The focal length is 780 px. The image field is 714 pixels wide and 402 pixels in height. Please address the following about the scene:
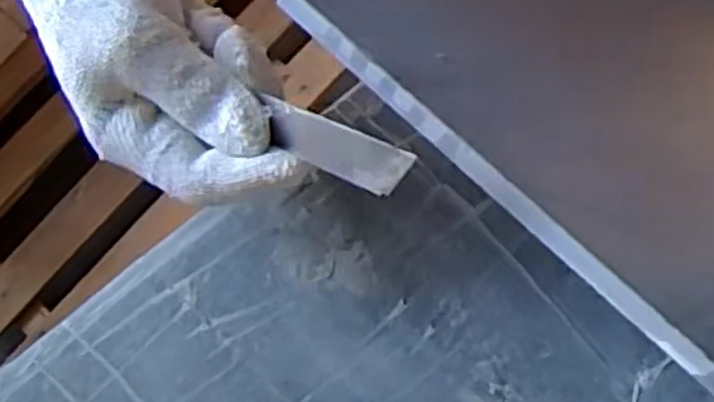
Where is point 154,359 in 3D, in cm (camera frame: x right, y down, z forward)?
(-9.1, 7.3, 35.4)

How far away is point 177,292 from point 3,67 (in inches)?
34.31

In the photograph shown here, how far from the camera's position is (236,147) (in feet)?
0.987

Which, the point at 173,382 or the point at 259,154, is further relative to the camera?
the point at 173,382

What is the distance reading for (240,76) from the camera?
306 mm

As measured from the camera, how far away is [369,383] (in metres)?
0.337

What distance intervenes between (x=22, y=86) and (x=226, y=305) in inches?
34.55

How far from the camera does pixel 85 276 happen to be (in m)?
0.972

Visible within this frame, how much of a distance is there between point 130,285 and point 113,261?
0.639m

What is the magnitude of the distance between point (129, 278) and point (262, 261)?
0.209 ft

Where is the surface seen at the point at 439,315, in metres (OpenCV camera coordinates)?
(0.037, 0.052, 0.344)

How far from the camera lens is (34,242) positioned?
3.369ft

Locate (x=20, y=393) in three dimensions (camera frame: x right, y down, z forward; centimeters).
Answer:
(-15.5, 9.0, 36.3)

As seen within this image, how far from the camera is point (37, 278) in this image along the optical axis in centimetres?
100.7

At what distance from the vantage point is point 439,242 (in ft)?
1.170

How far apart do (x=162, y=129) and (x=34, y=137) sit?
845 mm

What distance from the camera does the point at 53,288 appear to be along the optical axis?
998 mm

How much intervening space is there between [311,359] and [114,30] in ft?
0.509

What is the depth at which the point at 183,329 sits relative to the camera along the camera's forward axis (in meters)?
0.358
